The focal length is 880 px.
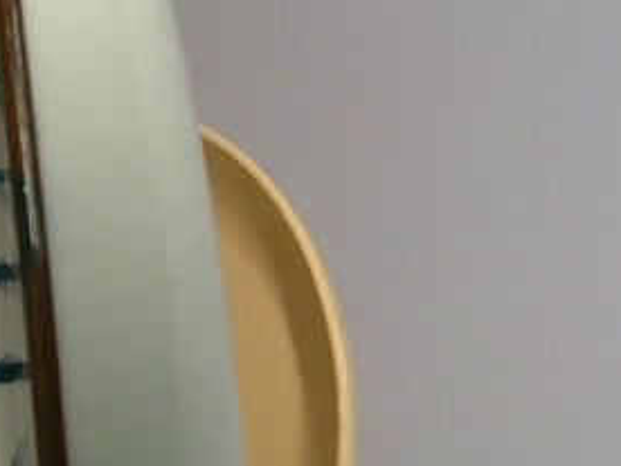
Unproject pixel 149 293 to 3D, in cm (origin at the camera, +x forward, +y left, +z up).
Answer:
(6.2, 1.2, -0.4)

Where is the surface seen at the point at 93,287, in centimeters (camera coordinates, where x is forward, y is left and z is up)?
(6.0, 1.5, -0.4)

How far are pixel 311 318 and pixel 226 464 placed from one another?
183 millimetres

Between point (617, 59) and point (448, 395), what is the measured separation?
7.39 inches

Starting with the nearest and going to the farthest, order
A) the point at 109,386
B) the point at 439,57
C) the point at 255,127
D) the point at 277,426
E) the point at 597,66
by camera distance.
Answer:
the point at 109,386
the point at 277,426
the point at 597,66
the point at 439,57
the point at 255,127

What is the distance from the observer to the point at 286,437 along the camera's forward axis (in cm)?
25.6

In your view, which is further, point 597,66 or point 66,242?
point 597,66

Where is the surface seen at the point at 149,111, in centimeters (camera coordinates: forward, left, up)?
(6.6, 1.2, 0.9)

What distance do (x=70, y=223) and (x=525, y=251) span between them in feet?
1.395

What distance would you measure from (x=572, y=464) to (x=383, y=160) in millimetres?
186

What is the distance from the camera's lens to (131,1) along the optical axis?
0.068 meters

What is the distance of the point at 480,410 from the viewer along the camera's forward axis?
0.466 m

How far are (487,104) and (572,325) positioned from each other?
0.123 meters

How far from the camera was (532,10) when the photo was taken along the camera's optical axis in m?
0.484

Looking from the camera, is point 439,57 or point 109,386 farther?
point 439,57

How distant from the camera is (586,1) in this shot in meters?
0.471

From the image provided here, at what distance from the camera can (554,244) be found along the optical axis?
46.1 centimetres

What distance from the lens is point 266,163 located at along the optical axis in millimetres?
554

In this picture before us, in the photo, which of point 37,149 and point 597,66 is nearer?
point 37,149

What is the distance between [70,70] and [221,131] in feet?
1.695

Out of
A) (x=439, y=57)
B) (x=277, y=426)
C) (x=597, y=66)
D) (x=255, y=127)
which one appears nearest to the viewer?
(x=277, y=426)

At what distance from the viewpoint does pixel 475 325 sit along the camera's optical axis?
474 mm

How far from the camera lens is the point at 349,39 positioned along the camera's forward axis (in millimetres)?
537
